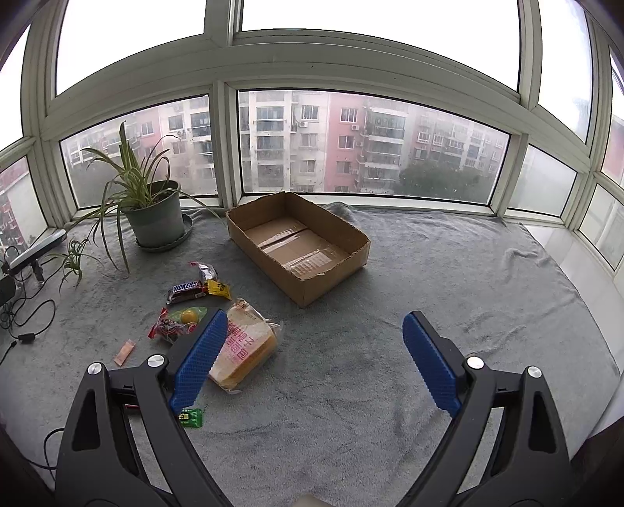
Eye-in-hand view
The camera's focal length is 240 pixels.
lens-to-plant at x=156, y=218 distance ... 16 inches
the box at x=298, y=242–the bread bag at x=246, y=347 distance ... 11 inches
depth of the box at x=298, y=242 ... 20 inches
the bread bag at x=246, y=347 depth estimate ... 10 inches
sensor-to-spot at x=393, y=204 distance ... 25 inches
measured depth of the spot at x=280, y=225 ... 22 inches
closer to viewer the spot at x=476, y=394 vs the spot at x=285, y=250 ... The spot at x=476, y=394
depth of the spot at x=350, y=59 ... 15 inches
